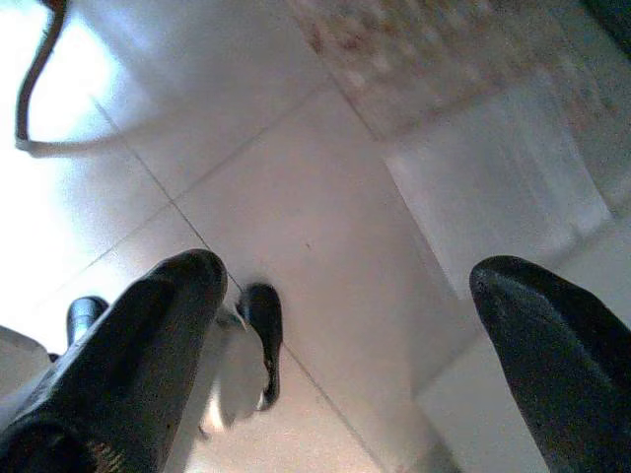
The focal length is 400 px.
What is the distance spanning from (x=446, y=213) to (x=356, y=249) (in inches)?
6.47

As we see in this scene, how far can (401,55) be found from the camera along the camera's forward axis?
672 millimetres

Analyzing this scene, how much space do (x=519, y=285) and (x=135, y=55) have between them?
72.2 cm

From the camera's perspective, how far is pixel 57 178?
2.068 ft

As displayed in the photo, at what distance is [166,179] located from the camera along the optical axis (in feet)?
2.095

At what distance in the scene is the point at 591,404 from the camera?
0.207ft

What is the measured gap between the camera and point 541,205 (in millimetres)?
677

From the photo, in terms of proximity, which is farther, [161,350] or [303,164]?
[303,164]

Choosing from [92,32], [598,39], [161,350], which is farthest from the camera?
[598,39]

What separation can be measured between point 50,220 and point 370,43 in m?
0.600

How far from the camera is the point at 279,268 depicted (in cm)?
64.8

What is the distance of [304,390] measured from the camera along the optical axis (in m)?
0.651

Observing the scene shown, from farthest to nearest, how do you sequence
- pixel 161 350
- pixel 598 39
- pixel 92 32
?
pixel 598 39
pixel 92 32
pixel 161 350

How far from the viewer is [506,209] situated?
67.3 centimetres

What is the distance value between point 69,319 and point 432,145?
0.647m

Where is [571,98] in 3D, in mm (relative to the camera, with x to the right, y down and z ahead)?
(451, -241, 694)

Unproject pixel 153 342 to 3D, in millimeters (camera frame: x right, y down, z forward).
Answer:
(-27, 18, 65)

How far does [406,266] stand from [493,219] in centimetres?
17.0

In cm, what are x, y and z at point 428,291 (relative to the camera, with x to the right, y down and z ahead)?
(18.7, 9.6, 66.4)

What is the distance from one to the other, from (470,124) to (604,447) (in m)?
0.688

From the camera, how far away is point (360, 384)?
2.157 ft

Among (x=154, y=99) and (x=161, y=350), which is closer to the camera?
(x=161, y=350)

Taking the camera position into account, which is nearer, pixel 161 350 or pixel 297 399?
pixel 161 350
